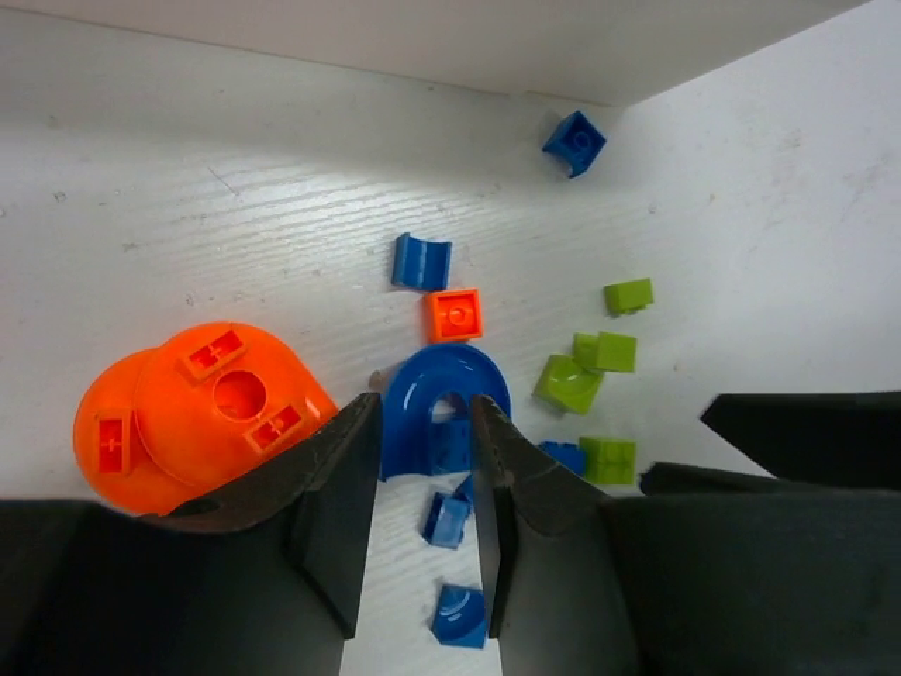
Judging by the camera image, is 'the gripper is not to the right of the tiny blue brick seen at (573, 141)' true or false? True.
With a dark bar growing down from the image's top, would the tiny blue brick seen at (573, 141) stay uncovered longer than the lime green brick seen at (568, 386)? No.
